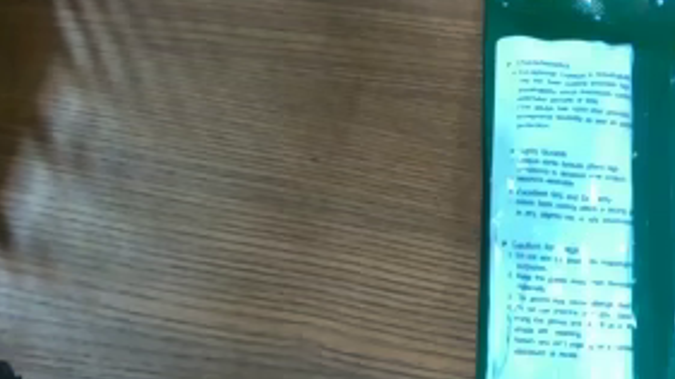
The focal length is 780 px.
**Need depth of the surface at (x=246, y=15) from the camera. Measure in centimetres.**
30.1 centimetres

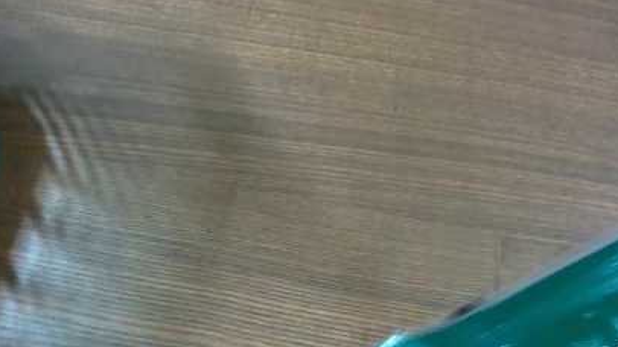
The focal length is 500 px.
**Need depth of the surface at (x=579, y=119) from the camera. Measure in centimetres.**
34.9 centimetres

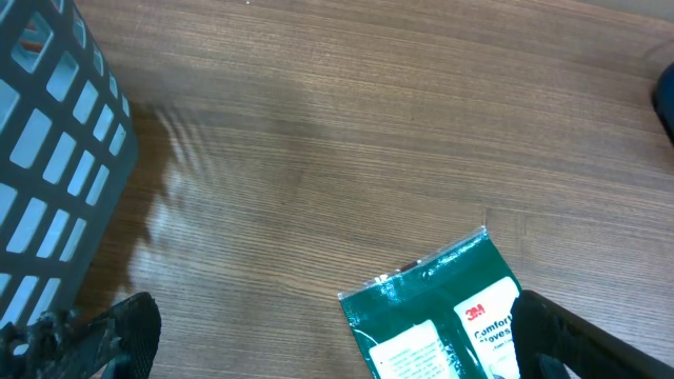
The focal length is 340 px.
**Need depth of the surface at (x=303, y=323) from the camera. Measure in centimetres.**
25.4 centimetres

